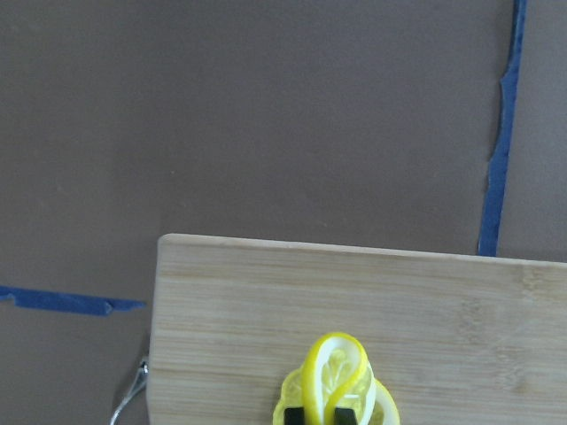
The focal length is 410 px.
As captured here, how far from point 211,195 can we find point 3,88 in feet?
0.406

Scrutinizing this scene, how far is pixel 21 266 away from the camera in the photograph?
0.714ft

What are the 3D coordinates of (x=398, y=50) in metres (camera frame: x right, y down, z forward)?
(0.060, -0.085, 0.216)

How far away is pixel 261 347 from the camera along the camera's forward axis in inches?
7.88

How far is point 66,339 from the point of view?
0.715 feet

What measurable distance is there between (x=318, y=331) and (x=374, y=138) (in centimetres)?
10.4

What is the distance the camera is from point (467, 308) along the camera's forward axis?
0.659ft

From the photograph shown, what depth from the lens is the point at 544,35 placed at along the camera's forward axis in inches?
8.49

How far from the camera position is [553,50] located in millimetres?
216

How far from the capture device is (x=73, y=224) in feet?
0.713

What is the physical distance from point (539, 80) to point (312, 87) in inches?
4.75

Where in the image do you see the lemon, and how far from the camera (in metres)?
[335,367], 0.165 metres

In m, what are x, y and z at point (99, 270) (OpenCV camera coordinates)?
(-0.098, 0.032, 0.218)

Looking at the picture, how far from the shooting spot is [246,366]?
20.0cm

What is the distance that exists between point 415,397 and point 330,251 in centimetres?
8.3
